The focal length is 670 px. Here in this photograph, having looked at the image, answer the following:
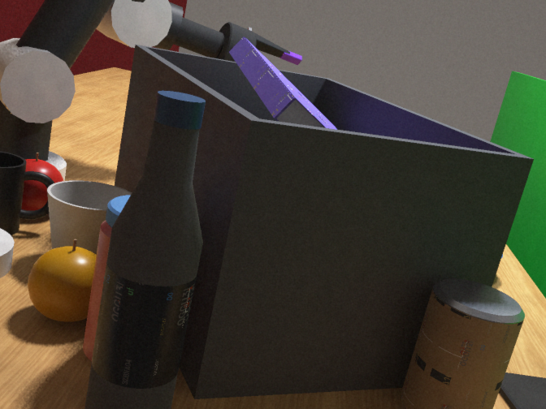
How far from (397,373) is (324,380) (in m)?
0.073

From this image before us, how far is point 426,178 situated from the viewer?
0.530 m

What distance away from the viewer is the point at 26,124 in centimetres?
86.4

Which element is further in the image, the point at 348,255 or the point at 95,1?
the point at 95,1

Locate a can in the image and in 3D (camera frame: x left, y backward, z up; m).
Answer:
[462,347], at (-0.146, -0.519, -0.111)

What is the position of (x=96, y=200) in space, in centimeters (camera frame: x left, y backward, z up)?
(19.2, -73.2, 0.4)

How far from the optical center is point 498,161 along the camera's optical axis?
1.812ft

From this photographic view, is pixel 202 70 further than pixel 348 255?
Yes

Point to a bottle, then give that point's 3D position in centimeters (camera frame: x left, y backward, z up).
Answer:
(151, 269), at (7.6, -42.0, -4.1)

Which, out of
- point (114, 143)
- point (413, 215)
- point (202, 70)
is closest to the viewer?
point (413, 215)

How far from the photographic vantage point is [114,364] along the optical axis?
0.441 m

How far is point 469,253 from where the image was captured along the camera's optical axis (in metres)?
0.575

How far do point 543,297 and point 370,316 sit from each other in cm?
45.7

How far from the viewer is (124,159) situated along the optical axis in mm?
789

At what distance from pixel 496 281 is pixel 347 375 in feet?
1.459

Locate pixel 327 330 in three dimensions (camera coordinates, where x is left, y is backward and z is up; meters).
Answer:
(-0.044, -0.544, -0.102)

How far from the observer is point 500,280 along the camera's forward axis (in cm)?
94.2

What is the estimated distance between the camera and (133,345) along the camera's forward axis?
1.427ft

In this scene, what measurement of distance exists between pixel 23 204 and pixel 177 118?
0.440 metres
